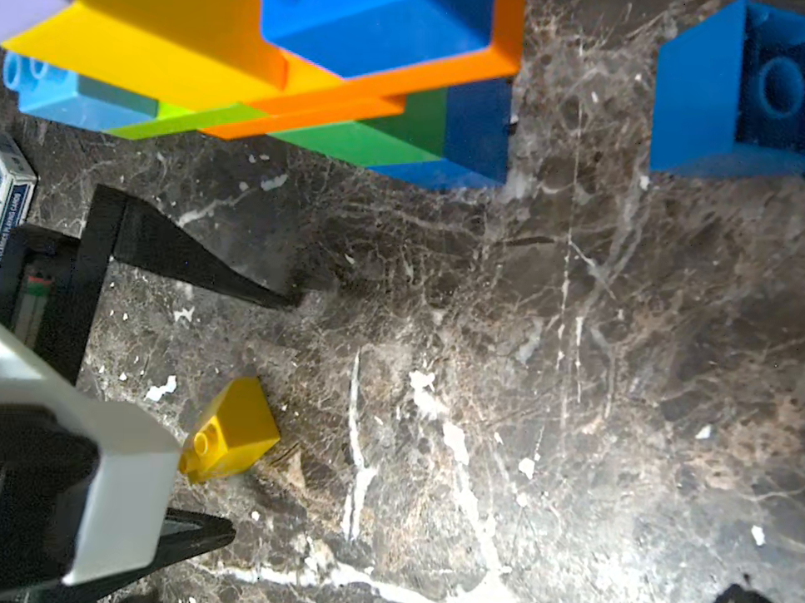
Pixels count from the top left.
> Compute the real length of the yellow lego brick @ (235, 435). Answer in centimeters. Number only.
4.7
> Measure the width of the yellow lego brick @ (235, 435) from the image. Answer in centimeters. Number only.
3.2
> At what distance from the camera does the yellow lego brick @ (235, 435) appear? Answer in centimeters. Number only.
24.6
